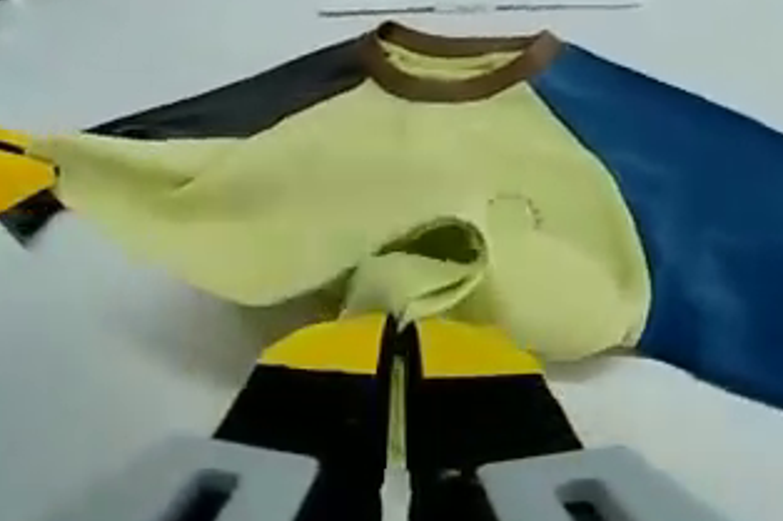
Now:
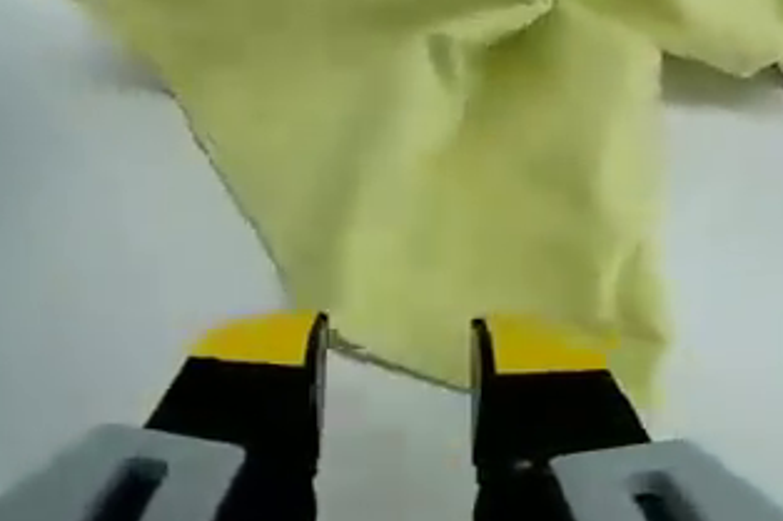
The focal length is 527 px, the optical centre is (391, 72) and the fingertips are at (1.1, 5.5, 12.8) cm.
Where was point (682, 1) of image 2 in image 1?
[529, 288]
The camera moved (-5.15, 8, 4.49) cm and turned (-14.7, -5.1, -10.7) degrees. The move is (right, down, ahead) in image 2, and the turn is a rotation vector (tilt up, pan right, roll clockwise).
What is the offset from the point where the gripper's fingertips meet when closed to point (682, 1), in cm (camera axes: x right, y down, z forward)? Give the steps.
Match in image 1: (529, 288)
Lens distortion: too large to triangulate
Estimated depth ≈ 15.9 cm
Right of the camera ≈ 9.9 cm
Down from the camera ≈ -2.4 cm
Offset = (right, down, depth) - fingertips = (9.9, -2.4, 15.9) - (1.1, 5.5, 12.8) = (8.8, -7.9, 3.1) cm
Between the fingers? no
